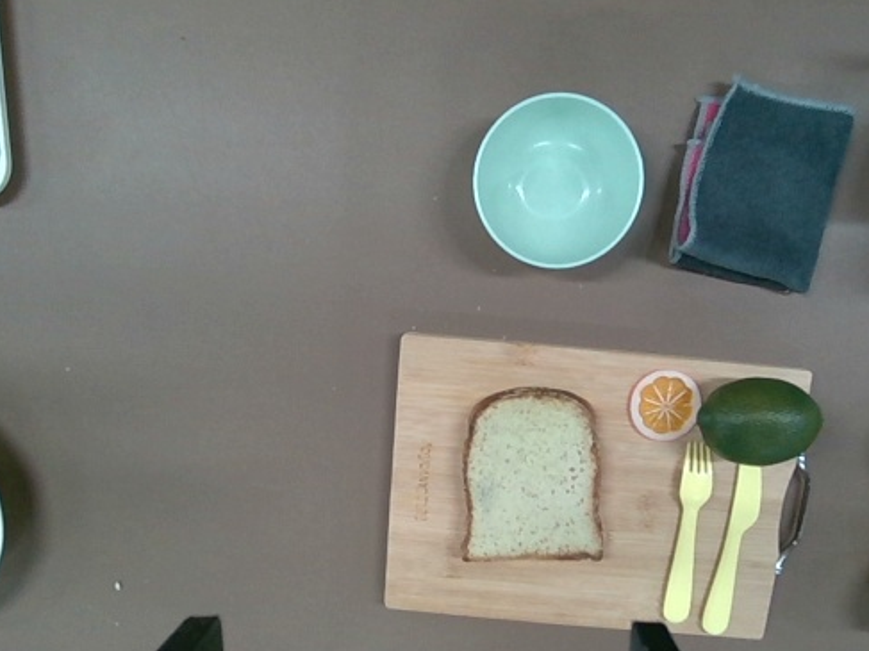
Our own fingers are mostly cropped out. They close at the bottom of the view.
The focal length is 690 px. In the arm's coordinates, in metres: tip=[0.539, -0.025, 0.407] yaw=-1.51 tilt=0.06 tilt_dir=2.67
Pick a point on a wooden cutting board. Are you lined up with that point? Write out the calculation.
Wooden cutting board: at (448, 375)
Where the gripper would land: (475, 378)
Error right in the image ≈ -0.022 m
Error up in the image ≈ 0.002 m
Image right, in the arm's axes = (cos(yaw), sin(yaw)) = (cos(-1.51), sin(-1.51)) = (0.061, -0.998)
Image up, in the arm's axes = (-sin(yaw), cos(yaw)) = (0.998, 0.061)
Move = error right * image right + error up * image up = -0.022 * (0.061, -0.998) + 0.002 * (0.998, 0.061) = (0.001, 0.022) m
New position = tip + move = (0.539, -0.025) + (0.001, 0.022) = (0.540, -0.003) m
Distance to move = sqrt(0.001^2 + 0.022^2) = 0.022 m
Lined up (within 0.02 m)? 0.022 >= 0.02, so no
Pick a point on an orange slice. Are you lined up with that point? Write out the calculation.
Orange slice: at (666, 396)
Where the gripper would land: (475, 378)
Error right in the image ≈ 0.152 m
Error up in the image ≈ -0.016 m
Image right, in the arm's axes = (cos(yaw), sin(yaw)) = (cos(-1.51), sin(-1.51)) = (0.061, -0.998)
Image up, in the arm's axes = (-sin(yaw), cos(yaw)) = (0.998, 0.061)
Move = error right * image right + error up * image up = 0.152 * (0.061, -0.998) + (-0.016) * (0.998, 0.061) = (-0.007, -0.153) m
New position = tip + move = (0.539, -0.025) + (-0.007, -0.153) = (0.532, -0.178) m
Distance to move = sqrt((-0.007)^2 + (-0.153)^2) = 0.153 m
Lined up (within 0.02 m)? 0.153 >= 0.02, so no
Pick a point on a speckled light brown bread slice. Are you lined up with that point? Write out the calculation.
Speckled light brown bread slice: at (532, 462)
Where the gripper would land: (475, 378)
Error right in the image ≈ 0.046 m
Error up in the image ≈ -0.071 m
Image right, in the arm's axes = (cos(yaw), sin(yaw)) = (cos(-1.51), sin(-1.51)) = (0.061, -0.998)
Image up, in the arm's axes = (-sin(yaw), cos(yaw)) = (0.998, 0.061)
Move = error right * image right + error up * image up = 0.046 * (0.061, -0.998) + (-0.071) * (0.998, 0.061) = (-0.068, -0.050) m
New position = tip + move = (0.539, -0.025) + (-0.068, -0.050) = (0.471, -0.075) m
Distance to move = sqrt((-0.068)^2 + (-0.050)^2) = 0.084 m
Lined up (within 0.02 m)? 0.084 >= 0.02, so no
